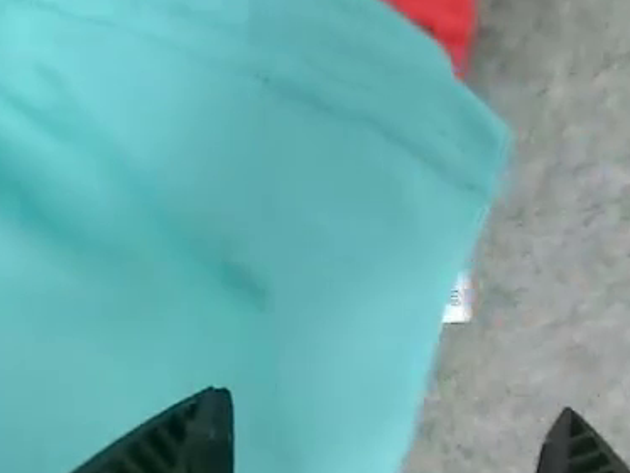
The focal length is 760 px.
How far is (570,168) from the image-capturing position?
0.823 ft

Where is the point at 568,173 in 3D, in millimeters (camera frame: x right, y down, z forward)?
(82, -20, 251)

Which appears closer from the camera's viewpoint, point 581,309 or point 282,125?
point 282,125

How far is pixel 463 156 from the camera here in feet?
0.607

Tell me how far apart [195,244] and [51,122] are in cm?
4.4

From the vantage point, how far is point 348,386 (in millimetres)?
193

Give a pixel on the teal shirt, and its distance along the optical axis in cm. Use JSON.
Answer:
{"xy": [125, 188], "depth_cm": 18.6}

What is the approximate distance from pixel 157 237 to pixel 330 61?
0.060 m

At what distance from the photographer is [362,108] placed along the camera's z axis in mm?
182

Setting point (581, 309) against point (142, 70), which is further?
point (581, 309)

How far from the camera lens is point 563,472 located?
0.106 m

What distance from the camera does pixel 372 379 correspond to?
0.193 metres

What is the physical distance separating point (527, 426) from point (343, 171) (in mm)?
125

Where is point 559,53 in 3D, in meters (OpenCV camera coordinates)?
(0.077, -0.057, 0.247)

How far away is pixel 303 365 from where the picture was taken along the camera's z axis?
0.192 metres

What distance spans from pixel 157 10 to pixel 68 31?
0.070 feet

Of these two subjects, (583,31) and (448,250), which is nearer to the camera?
(448,250)

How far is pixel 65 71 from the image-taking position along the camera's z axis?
0.589ft
